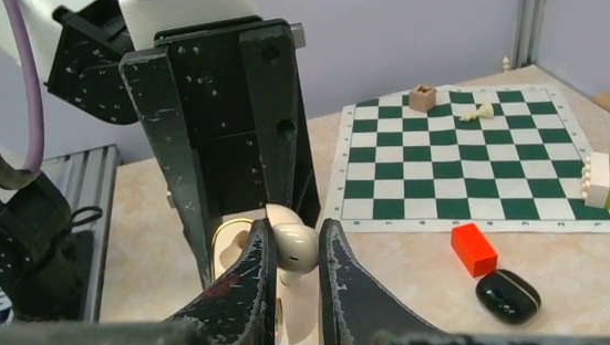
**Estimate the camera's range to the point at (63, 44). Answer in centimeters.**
29.1 cm

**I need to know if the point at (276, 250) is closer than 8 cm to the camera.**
no

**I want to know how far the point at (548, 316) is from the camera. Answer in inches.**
16.9 in

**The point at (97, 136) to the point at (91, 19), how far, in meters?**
0.493 m

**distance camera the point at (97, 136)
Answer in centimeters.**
76.3 cm

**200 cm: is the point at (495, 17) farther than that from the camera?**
no

